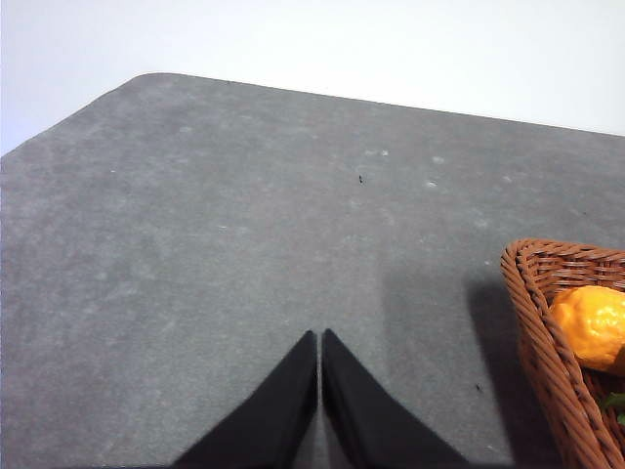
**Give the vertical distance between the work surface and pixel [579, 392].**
around 0.067 meters

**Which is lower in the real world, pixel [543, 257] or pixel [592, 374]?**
pixel [592, 374]

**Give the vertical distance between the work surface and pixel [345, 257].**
around 0.000 meters

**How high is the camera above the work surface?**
around 0.213 meters

